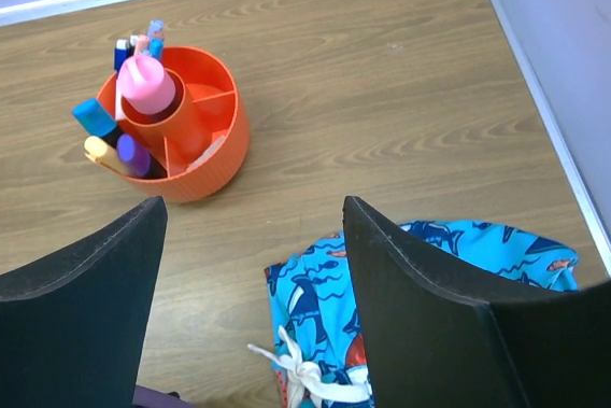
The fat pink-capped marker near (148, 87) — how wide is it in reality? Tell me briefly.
Probably around 0.051 m.
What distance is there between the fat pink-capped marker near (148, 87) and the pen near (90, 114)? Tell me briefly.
Roughly 0.074 m in a straight line.
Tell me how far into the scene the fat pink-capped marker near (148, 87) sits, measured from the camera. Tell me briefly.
The fat pink-capped marker near (148, 87) sits about 0.350 m away.
